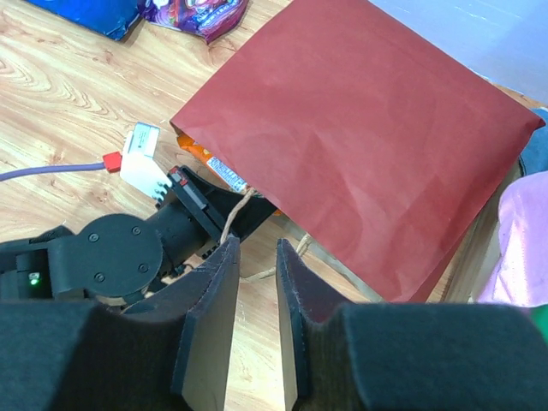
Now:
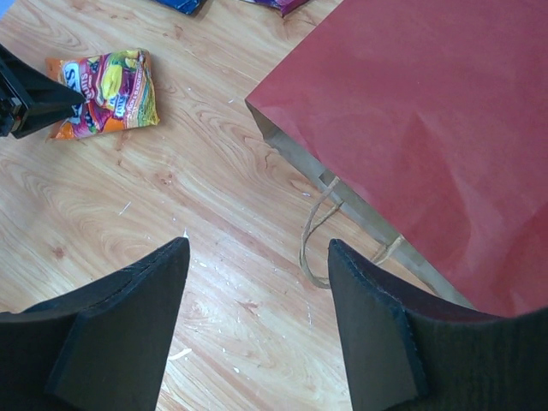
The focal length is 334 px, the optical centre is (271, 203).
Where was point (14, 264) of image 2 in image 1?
out of view
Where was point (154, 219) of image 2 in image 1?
hidden
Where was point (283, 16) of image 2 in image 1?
[208, 44]
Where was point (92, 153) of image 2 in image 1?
[24, 175]
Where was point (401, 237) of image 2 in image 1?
[307, 235]
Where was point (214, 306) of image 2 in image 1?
hidden
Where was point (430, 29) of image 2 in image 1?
[323, 62]
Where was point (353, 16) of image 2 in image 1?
[261, 50]
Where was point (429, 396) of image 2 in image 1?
on the gripper
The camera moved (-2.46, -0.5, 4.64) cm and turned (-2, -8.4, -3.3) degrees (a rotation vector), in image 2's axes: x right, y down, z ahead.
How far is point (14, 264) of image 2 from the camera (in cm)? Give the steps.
Match in image 1: out of view, so can't triangulate
Depth by eye ≈ 43.8 cm
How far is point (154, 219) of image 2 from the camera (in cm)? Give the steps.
Match in image 1: hidden, so can't triangulate
Depth by eye ≈ 42.7 cm
